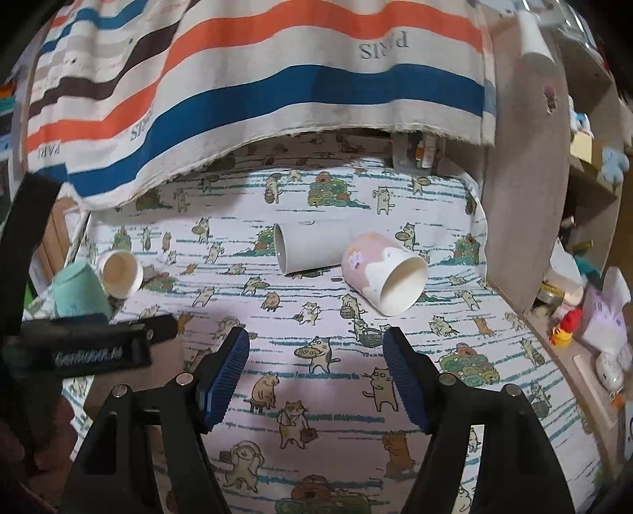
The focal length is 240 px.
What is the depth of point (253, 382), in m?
0.202
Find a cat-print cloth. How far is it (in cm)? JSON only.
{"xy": [315, 431], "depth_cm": 16.0}
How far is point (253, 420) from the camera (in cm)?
16.5
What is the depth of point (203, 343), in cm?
24.4
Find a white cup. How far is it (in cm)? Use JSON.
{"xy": [119, 266], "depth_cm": 30.2}
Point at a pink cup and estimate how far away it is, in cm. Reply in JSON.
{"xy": [385, 272], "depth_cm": 25.7}
